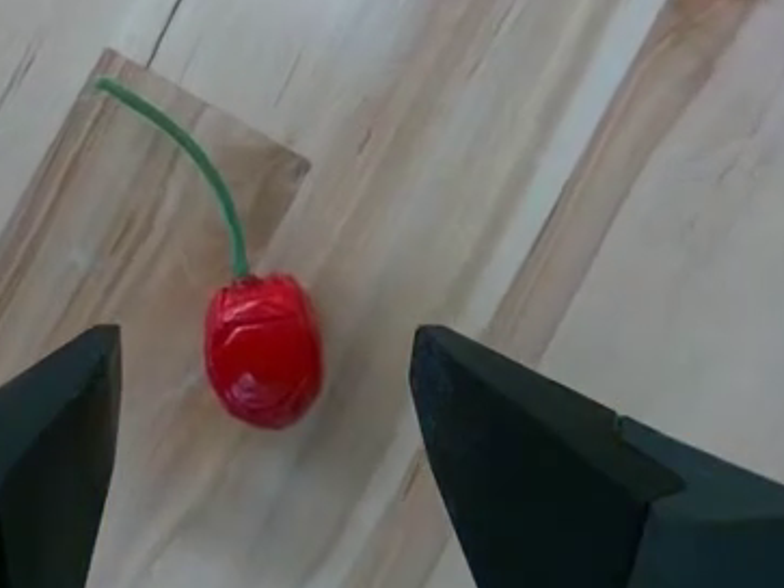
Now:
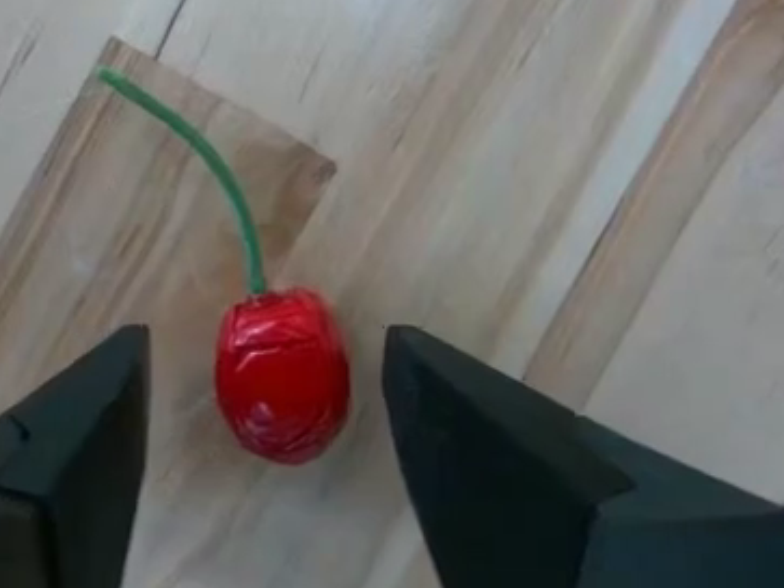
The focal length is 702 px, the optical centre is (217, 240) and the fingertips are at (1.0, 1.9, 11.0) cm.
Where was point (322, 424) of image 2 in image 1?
[300, 391]
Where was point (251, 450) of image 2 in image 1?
[237, 417]
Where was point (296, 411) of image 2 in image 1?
[278, 380]
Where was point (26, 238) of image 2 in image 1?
[30, 231]
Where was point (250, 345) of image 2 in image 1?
[236, 322]
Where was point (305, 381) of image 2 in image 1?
[285, 353]
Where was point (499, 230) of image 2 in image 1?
[455, 220]
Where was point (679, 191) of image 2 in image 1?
[608, 188]
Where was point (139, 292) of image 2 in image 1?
[132, 280]
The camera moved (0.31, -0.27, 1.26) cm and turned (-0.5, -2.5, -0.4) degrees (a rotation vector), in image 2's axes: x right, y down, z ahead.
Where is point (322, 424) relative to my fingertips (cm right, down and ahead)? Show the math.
Match in image 1: (300, 391)
Lens distortion: small
With the camera's turn undone = (300, 391) rotated by (0.5, 2.5, 0.4) degrees = (330, 386)
Disparity in y = 386 − 424 = -38 px
Pixels from centre = 386 − 240 = 146 px
Depth = (focal length × move down − pixels from centre × move ahead) / disparity = (702 × (-0.27) − 146 × 1.26) / (-38) = (-189.54 − 183.96) / (-38) = -373.5 / (-38) = 9.8 cm
Right of the camera = (x − centre x) × depth / focal length = (322 − 217) × 9.8 / 702 = 1.5 cm
Down from the camera = (y − centre y) × depth / focal length = (424 − 240) × 9.8 / 702 = 2.6 cm
Offset = (right, down, depth) − fingertips = (1.5, 2.6, 9.8) − (1.0, 1.9, 11.0) = (0.5, 0.7, -1.2) cm
Would the fingertips close on that exact spot? yes
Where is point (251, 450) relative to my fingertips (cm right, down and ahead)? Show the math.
Match in image 1: (237, 417)
Lens distortion: small
With the camera's turn undone = (237, 417) rotated by (0.5, 2.5, 0.4) degrees = (266, 411)
Disparity in y = 411 − 450 = -39 px
Pixels from centre = 411 − 240 = 171 px
Depth = (focal length × move down − pixels from centre × move ahead) / disparity = (702 × (-0.27) − 171 × 1.26) / (-39) = (-189.54 − 215.46) / (-39) = -405 / (-39) = 10.4 cm
Right of the camera = (x − centre x) × depth / focal length = (251 − 217) × 10.4 / 702 = 0.5 cm
Down from the camera = (y − centre y) × depth / focal length = (450 − 240) × 10.4 / 702 = 3.1 cm
Offset = (right, down, depth) − fingertips = (0.5, 3.1, 10.4) − (1.0, 1.9, 11.0) = (-0.5, 1.2, -0.6) cm
Would the fingertips close on that exact spot? yes
